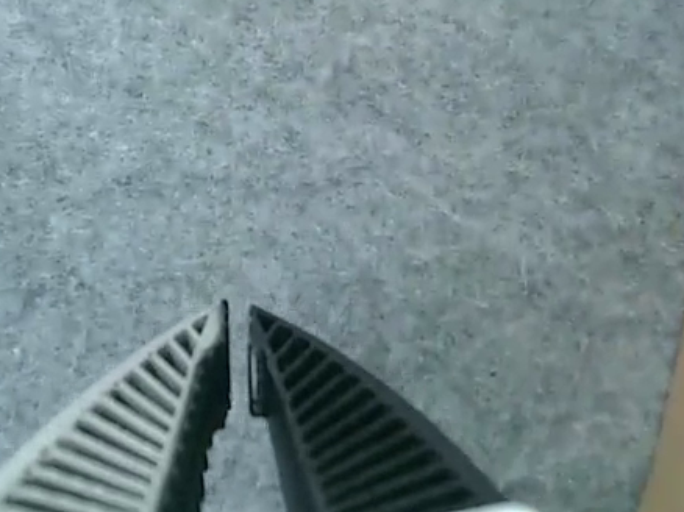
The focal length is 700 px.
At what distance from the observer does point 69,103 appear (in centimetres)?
21.9

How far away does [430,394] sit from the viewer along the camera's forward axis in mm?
207

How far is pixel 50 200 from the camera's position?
0.21 m

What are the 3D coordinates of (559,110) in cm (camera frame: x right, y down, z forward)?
(7.8, -5.3, 25.5)

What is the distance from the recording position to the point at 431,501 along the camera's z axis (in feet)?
0.28

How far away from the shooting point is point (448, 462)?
0.09m

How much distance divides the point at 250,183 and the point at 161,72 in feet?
0.16

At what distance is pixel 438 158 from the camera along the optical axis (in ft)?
0.77

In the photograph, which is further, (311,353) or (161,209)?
(161,209)

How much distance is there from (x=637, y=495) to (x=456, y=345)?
0.07 meters

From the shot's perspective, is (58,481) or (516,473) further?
(516,473)

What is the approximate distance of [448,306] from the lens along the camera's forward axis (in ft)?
0.71

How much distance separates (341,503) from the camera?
87 mm

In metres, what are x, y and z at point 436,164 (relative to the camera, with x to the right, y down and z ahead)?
(0.031, -0.030, 0.232)

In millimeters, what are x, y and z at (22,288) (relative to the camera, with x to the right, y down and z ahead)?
(-92, 9, 200)

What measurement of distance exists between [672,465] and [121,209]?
6.96 inches

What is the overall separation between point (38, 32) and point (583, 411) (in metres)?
0.21

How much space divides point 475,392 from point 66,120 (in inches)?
5.94

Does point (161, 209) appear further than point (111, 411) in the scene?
Yes

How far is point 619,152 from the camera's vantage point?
0.836ft
